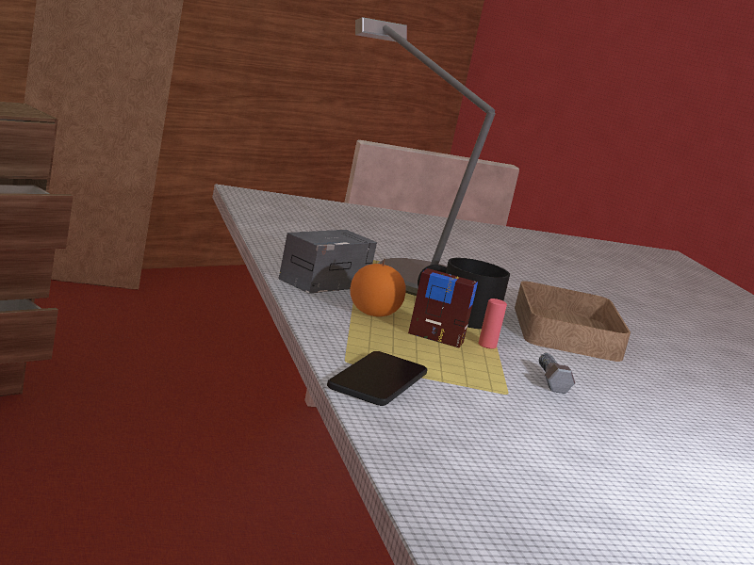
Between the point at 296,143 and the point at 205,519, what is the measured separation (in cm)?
222.9

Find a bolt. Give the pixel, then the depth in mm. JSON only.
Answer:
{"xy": [556, 374], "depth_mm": 1425}

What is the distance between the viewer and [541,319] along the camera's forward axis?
5.254 ft

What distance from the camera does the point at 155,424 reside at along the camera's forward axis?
2913 millimetres

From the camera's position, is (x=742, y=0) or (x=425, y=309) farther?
(x=742, y=0)

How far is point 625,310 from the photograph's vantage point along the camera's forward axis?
190.6 cm

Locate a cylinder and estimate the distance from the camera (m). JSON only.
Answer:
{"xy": [492, 323], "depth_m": 1.539}

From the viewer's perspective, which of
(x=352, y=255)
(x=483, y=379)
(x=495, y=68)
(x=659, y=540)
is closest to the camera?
(x=659, y=540)

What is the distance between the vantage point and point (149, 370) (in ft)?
10.656

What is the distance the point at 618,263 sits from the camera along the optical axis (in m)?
2.255

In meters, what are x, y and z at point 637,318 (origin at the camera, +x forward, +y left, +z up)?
(1.868, -0.423, -0.059)

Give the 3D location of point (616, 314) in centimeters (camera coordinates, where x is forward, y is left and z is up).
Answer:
(170.9, -35.6, -4.7)

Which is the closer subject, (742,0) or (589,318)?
(589,318)

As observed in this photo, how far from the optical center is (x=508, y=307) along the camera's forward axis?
1.774m

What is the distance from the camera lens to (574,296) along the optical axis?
5.863ft

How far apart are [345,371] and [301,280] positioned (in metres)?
0.332

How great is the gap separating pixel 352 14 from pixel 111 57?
113.2 cm

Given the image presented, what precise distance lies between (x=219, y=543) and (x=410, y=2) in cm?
281.7

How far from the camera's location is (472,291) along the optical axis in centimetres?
150.5
